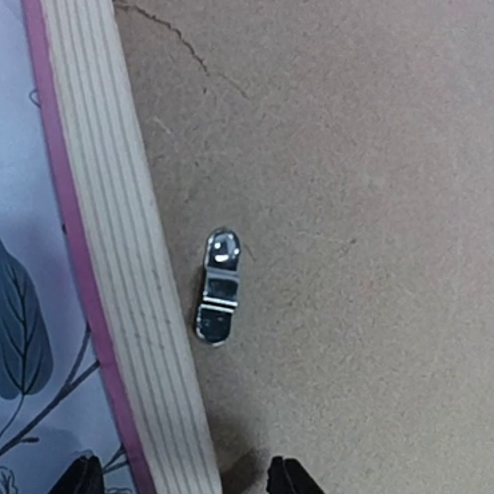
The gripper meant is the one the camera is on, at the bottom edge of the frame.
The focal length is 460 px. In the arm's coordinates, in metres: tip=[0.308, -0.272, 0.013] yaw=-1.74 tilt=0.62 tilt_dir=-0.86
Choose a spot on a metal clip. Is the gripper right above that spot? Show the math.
Metal clip: at (219, 302)
Where the gripper would land: (185, 479)
Error right in the image ~ 0.006 m
Error up in the image ~ 0.041 m
Image right, in the arm's axes = (cos(yaw), sin(yaw)) = (cos(-1.74), sin(-1.74)) = (-0.168, -0.986)
Image up, in the arm's axes = (-sin(yaw), cos(yaw)) = (0.986, -0.168)
Move = error right * image right + error up * image up = 0.006 * (-0.168, -0.986) + 0.041 * (0.986, -0.168) = (0.039, -0.013) m
Target = tip + move = (0.308, -0.272) + (0.039, -0.013) = (0.347, -0.285) m
Length of the move = sqrt(0.039**2 + (-0.013)**2) = 0.041 m
Lined up (within 0.02 m)? 0.041 >= 0.02, so no
